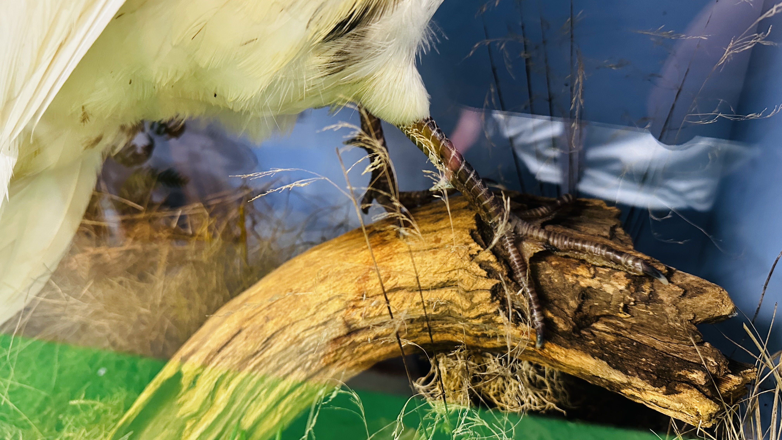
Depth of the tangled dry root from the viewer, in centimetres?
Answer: The tangled dry root sits about 19.4 cm away.
